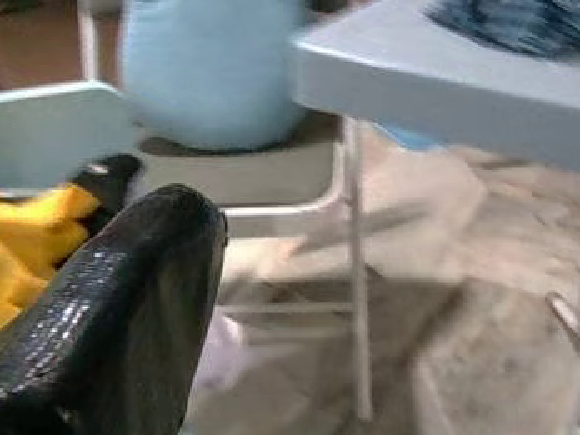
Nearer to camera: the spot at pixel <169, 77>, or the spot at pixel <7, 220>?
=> The spot at pixel <7, 220> is nearer the lens.
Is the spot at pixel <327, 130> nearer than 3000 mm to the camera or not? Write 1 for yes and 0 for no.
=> 1
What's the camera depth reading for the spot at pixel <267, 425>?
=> Looks like 1103 mm.
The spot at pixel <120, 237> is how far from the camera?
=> Roughly 83 mm.
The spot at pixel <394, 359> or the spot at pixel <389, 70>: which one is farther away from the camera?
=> The more distant is the spot at pixel <394, 359>.
